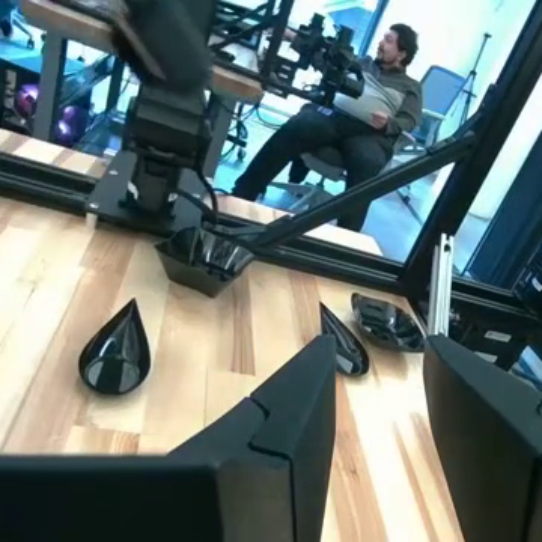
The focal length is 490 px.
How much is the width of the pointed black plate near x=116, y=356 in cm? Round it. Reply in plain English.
Just about 6 cm.
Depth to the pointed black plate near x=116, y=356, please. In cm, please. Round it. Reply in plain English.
Depth: 37 cm.
